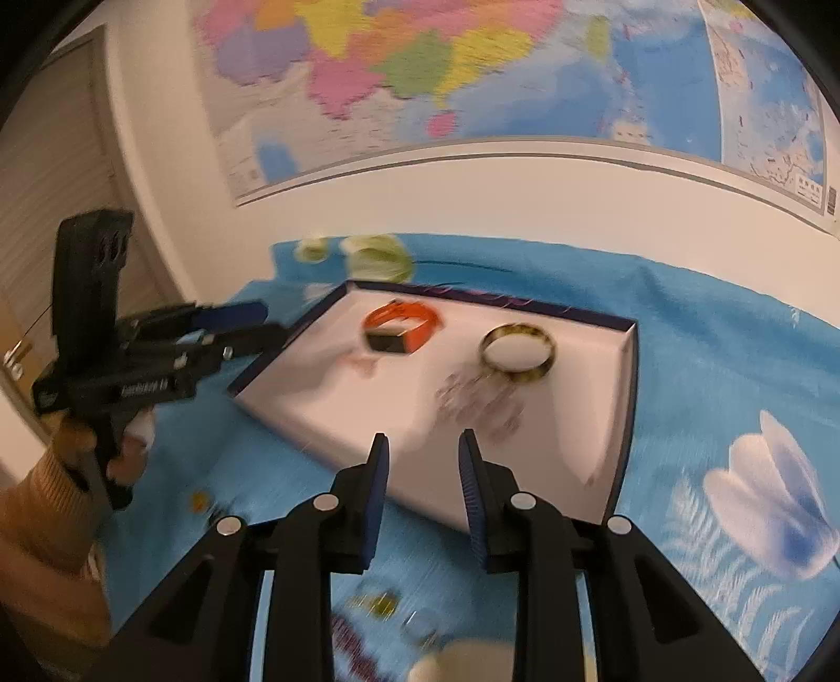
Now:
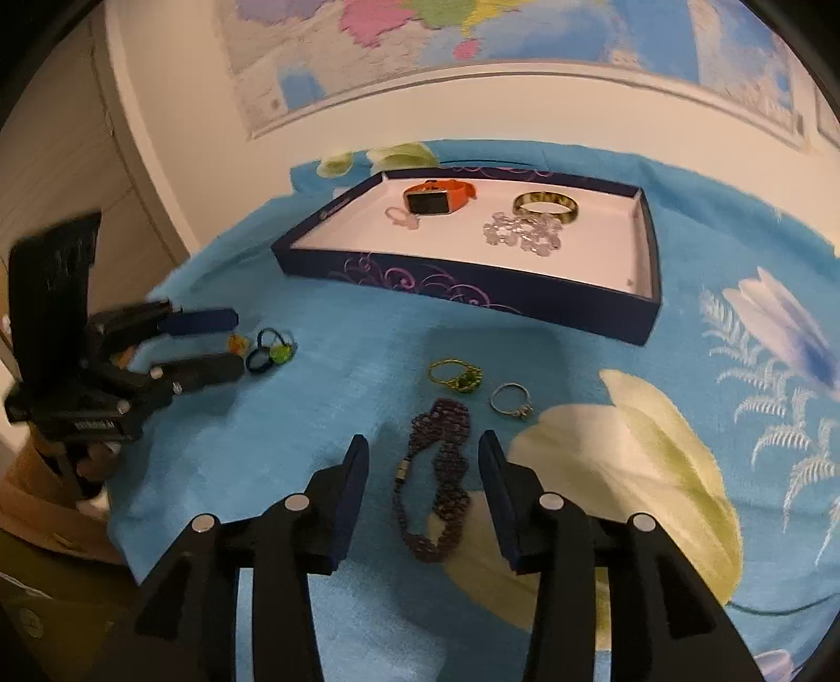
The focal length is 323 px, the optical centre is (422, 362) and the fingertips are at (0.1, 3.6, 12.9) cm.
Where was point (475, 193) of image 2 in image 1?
[443, 321]
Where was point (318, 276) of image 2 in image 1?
[269, 433]
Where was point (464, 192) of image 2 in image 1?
[427, 325]
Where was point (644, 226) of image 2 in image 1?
[629, 379]
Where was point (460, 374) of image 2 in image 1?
[378, 598]
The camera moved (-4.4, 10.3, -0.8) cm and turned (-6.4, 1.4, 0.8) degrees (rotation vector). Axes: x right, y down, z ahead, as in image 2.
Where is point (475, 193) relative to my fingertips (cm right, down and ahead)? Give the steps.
Same point in image 1: (443, 321)
Lens distortion: too large to triangulate
Depth by eye ≈ 29.0 cm
Right of the camera ≈ 5.4 cm
Down from the camera ≈ -17.0 cm
Offset = (right, down, depth) - fingertips = (5.4, -17.0, 29.0) - (0.1, 3.6, 12.9) = (5.3, -20.6, 16.1) cm
Would the fingertips close on that exact spot? no
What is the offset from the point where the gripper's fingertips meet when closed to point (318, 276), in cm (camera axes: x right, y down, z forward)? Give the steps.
Same point in image 1: (269, 433)
Lens distortion: too large to triangulate
Depth by eye ≈ 25.0 cm
Right of the camera ≈ -8.6 cm
Down from the camera ≈ -7.1 cm
Offset = (right, down, depth) - fingertips = (-8.6, -7.1, 25.0) - (0.1, 3.6, 12.9) = (-8.7, -10.7, 12.1) cm
Would the fingertips close on that exact spot? no
